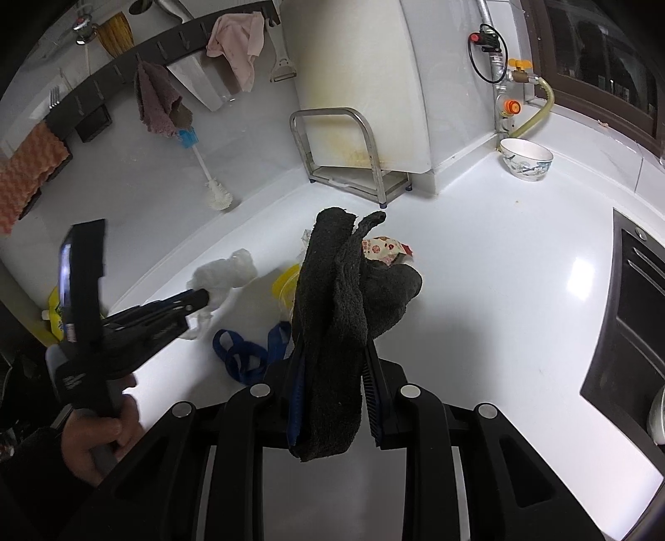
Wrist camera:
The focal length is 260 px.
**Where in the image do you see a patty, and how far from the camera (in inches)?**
Patty not found

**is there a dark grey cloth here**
Yes

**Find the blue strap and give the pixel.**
<241, 354>

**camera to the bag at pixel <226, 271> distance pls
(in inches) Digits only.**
10.1

